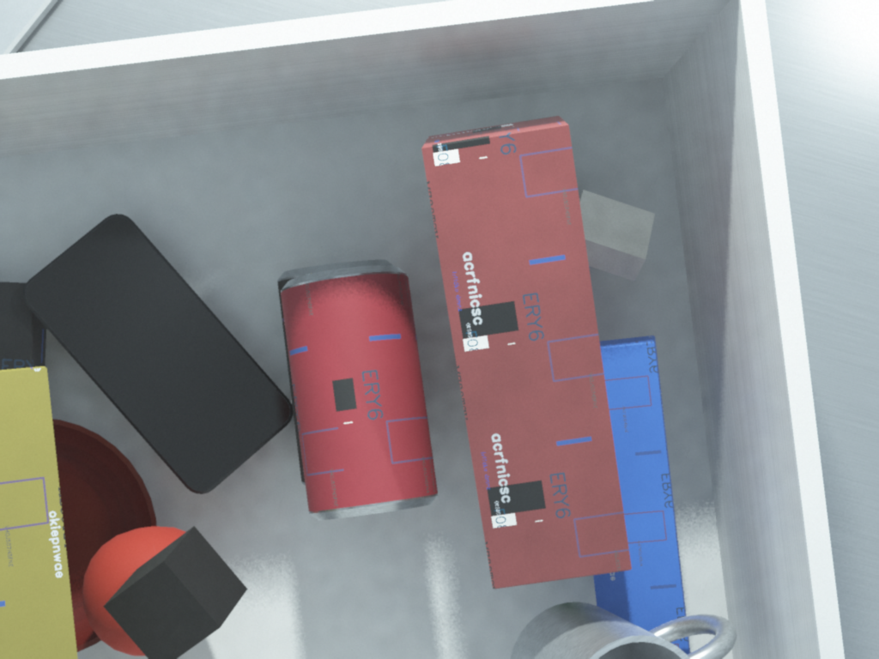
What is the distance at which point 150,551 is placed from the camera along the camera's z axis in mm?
757

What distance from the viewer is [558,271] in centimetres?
65.9

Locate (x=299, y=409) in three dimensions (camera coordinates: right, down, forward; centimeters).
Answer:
(-7.0, 4.0, 72.8)

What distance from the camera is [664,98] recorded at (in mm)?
846

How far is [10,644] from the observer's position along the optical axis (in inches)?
25.16

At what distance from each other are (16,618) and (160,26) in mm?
370

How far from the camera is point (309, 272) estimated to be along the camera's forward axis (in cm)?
78.3

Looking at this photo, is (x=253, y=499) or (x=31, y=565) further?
(x=253, y=499)

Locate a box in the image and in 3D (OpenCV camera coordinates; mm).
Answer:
(527, 350), at (40, 10, 667)

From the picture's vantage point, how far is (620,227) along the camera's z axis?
0.780 meters

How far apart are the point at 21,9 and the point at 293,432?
0.951 feet

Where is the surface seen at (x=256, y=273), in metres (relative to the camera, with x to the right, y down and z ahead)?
(-0.107, -0.033, 0.846)

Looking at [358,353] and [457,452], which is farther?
[457,452]

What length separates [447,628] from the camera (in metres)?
0.845

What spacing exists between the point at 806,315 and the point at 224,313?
0.340 m

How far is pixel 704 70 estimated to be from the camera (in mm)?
725

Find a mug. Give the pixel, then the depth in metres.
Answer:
(609, 631), 0.682 metres

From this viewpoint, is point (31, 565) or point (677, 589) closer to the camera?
point (31, 565)

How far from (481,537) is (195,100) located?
300 mm
